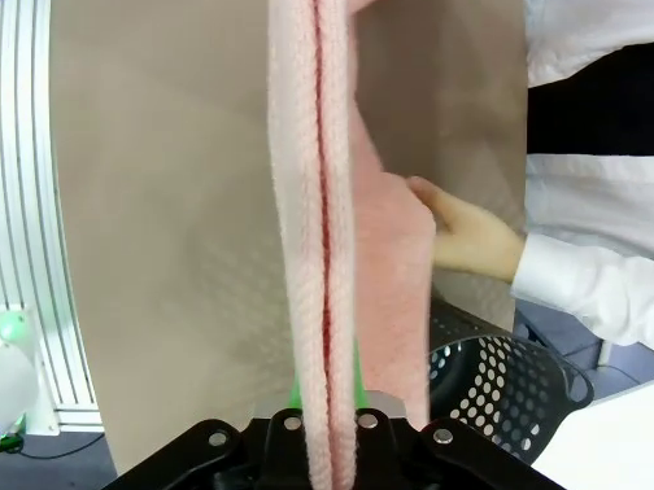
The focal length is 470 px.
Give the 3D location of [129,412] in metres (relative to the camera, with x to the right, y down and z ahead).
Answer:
(-0.267, 0.229, 0.569)

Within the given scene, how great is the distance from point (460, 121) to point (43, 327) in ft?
2.263

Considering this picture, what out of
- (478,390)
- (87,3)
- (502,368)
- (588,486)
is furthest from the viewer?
(588,486)

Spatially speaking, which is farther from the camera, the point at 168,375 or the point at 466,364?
the point at 466,364

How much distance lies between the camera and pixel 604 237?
0.482 m

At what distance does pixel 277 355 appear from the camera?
23.20 inches

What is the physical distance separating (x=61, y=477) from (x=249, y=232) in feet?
5.485

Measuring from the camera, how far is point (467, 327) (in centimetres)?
43.8

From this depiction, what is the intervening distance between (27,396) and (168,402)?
0.922 feet

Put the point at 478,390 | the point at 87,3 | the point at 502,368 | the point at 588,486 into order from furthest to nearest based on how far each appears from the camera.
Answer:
the point at 588,486 > the point at 478,390 > the point at 502,368 > the point at 87,3

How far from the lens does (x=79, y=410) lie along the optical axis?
0.692 metres

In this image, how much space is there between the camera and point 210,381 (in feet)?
1.905

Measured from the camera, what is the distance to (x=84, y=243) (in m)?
0.508

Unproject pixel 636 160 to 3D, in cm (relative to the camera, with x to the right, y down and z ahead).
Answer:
(32.1, -8.7, 40.6)

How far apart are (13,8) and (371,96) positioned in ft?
1.819

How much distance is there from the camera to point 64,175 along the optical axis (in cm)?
48.4

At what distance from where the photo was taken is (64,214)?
19.48 inches

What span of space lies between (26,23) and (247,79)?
0.386 m

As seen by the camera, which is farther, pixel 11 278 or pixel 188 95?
pixel 11 278

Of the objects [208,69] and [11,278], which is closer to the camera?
[208,69]

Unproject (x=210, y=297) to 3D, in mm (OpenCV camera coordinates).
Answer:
(-140, 64, 554)

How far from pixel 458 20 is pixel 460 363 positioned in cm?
46.6

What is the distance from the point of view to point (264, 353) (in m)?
0.584
